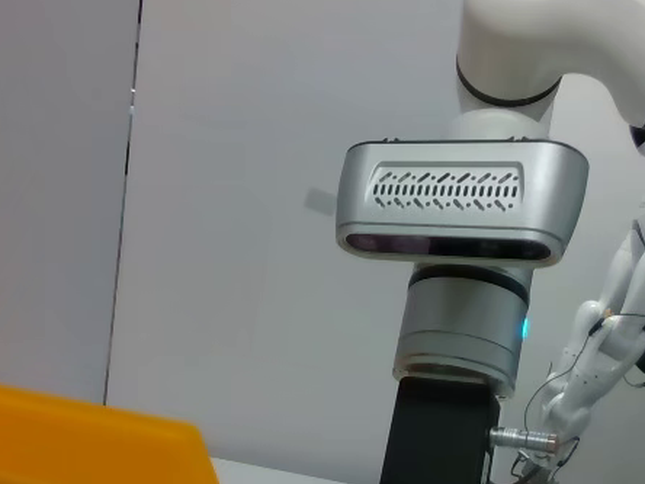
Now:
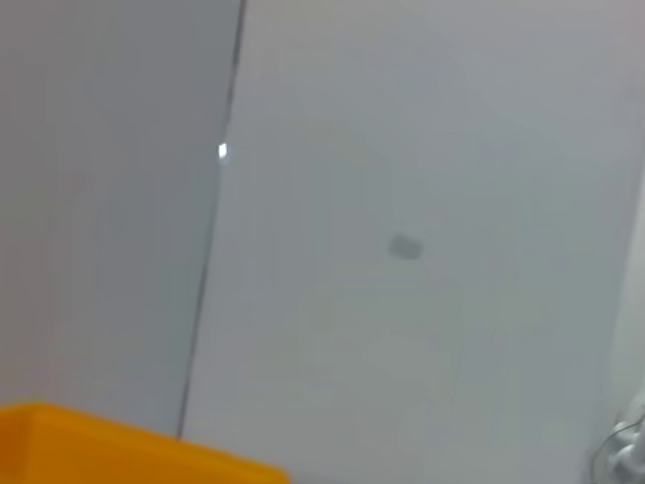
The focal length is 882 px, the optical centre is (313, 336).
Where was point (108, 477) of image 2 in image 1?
[15, 445]
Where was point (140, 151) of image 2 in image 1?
[36, 113]
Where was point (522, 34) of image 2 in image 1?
out of view
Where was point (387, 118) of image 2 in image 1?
[293, 72]
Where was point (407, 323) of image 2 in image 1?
[325, 279]
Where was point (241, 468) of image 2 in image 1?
[151, 426]
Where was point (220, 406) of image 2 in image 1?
[142, 373]
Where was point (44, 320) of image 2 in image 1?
out of view
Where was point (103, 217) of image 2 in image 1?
[1, 182]
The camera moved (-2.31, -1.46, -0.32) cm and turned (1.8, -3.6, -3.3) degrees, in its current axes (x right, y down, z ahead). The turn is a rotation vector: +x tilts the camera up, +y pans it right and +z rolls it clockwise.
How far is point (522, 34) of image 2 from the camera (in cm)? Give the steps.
Same point in image 1: out of view, so can't triangulate
Estimated depth ≈ 81.6 cm
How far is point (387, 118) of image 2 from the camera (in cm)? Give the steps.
Same point in image 1: (293, 72)
Lens distortion: small
Corrected for the turn = (293, 72) rotated by (-1.8, 3.6, 3.3) degrees = (363, 103)
Shift in x = 363 - 387 = -24 px
Pixels from centre = 363 - 313 = 50 px
Depth = (focal length * move right - pixels from centre * move ahead) / shift = (882 * (-2.31) - 50 * (-0.32)) / (-24) = (-2037.42 - (-16)) / (-24) = -2021.42 / (-24) = 84.2 cm
